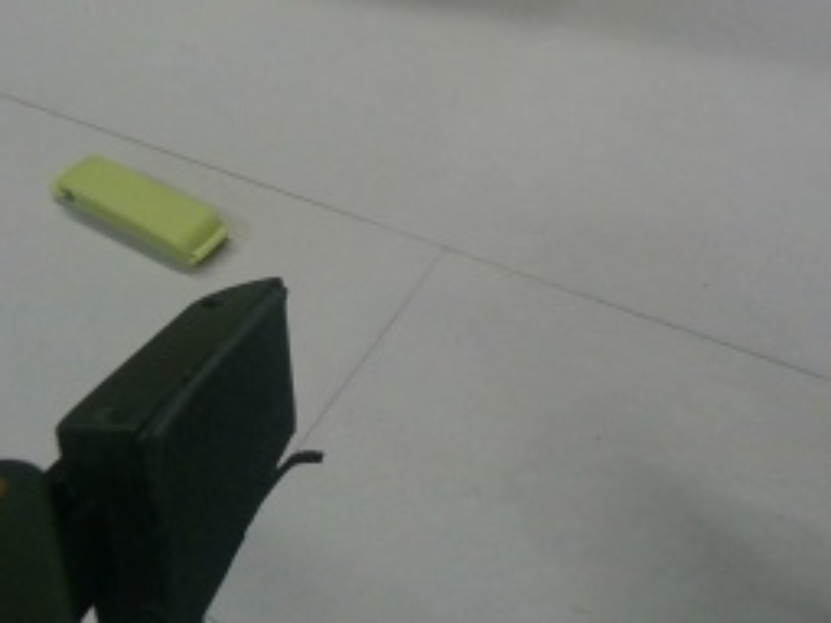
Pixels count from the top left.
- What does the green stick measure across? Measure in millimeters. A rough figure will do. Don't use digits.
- Seventeen millimetres
